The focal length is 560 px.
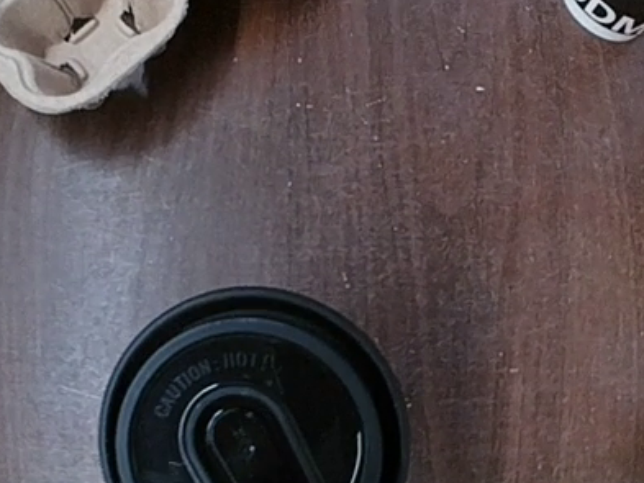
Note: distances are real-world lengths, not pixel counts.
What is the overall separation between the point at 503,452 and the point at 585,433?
4.7 cm

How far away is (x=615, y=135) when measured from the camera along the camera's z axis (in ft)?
0.948

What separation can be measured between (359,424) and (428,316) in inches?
5.18

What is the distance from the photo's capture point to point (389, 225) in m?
0.272

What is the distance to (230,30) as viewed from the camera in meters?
0.294

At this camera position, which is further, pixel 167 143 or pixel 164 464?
pixel 167 143

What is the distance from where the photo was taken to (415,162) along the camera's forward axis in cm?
28.0

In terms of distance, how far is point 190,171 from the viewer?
275mm

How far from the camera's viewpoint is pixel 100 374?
25.2 centimetres

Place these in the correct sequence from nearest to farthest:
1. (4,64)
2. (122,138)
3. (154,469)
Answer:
(154,469), (4,64), (122,138)

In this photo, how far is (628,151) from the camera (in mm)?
287

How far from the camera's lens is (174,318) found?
151 millimetres

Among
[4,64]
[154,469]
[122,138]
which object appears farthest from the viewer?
[122,138]

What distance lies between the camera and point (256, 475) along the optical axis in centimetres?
13.5

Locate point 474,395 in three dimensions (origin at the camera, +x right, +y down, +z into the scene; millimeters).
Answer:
(74, 74, 255)

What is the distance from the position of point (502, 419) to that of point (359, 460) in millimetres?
143

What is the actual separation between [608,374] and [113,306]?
0.837 ft

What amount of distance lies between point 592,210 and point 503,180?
54 mm

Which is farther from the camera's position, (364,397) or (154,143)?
(154,143)

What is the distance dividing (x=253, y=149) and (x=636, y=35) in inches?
9.70

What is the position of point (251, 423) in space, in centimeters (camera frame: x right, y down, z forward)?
(-1.8, 4.7, 13.8)

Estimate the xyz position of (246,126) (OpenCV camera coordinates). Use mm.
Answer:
(-39, -59, 281)

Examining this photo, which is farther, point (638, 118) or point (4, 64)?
point (638, 118)
